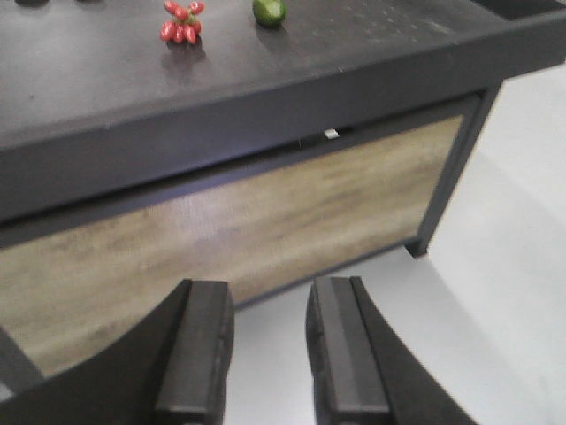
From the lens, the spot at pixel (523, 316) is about 46 in away.
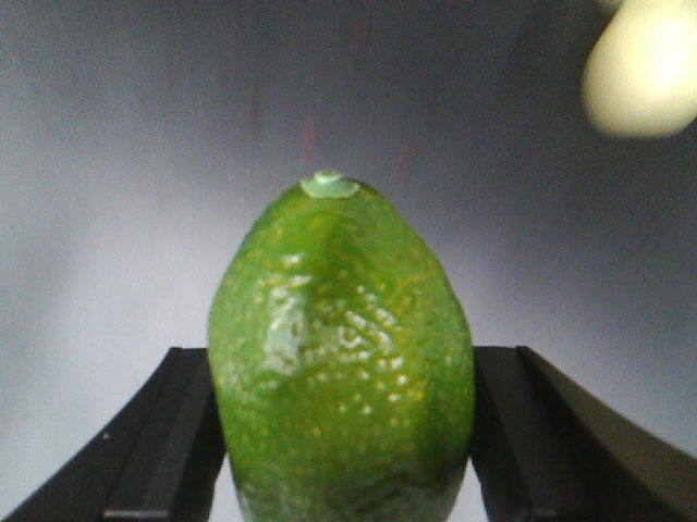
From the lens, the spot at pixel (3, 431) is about 14 in away.
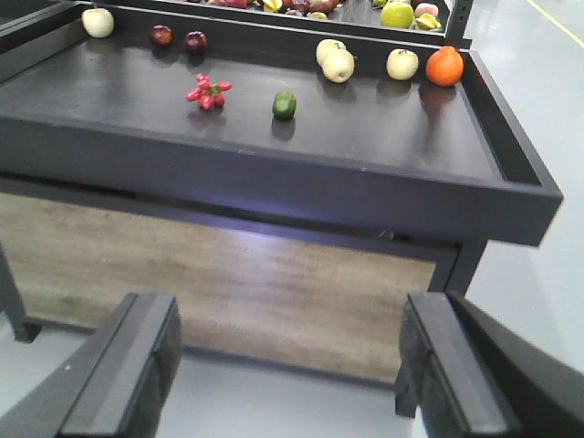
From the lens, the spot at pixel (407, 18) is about 59 in away.
